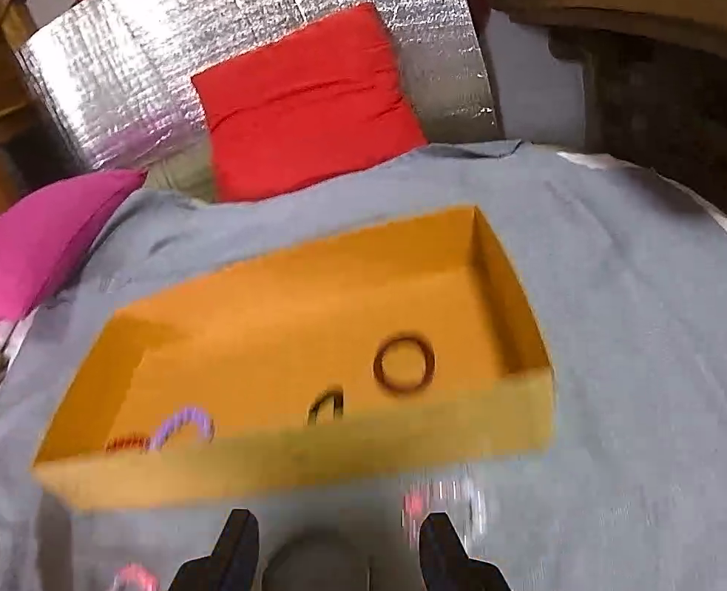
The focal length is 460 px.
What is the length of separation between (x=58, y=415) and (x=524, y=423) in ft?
1.155

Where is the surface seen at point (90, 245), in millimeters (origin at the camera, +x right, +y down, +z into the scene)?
(-434, -104, 643)

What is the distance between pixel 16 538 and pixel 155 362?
230 mm

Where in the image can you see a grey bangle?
(318, 581)

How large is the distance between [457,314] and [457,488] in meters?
0.152

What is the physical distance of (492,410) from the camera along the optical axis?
212 mm

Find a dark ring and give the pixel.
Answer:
[405,364]

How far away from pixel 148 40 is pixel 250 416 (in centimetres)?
94.1

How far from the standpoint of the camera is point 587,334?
29.7 centimetres

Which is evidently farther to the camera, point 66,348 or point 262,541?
point 66,348

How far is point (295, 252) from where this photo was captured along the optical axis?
387mm

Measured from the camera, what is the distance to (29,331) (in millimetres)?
611

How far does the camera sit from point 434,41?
863 mm

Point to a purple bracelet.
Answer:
(178, 421)

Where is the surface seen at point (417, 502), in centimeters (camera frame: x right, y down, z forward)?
(3.1, 11.1, 22.8)

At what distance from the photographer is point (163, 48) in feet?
2.783

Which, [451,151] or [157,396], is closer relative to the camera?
[157,396]

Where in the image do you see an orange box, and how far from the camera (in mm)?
(298, 462), 238 mm

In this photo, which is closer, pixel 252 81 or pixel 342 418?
pixel 342 418

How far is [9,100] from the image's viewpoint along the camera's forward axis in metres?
0.807

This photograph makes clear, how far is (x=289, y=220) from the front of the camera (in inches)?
24.43
